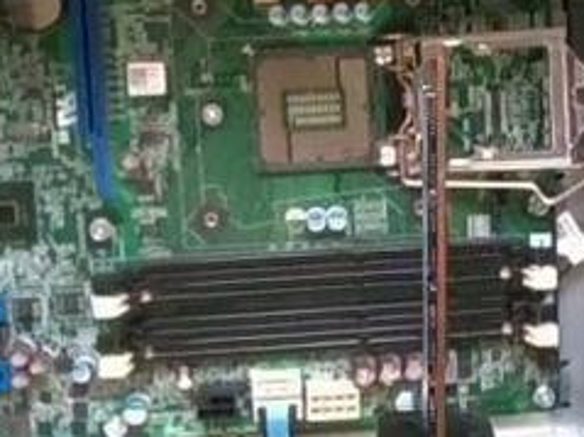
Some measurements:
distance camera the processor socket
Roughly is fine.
13 inches

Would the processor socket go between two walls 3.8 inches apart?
yes

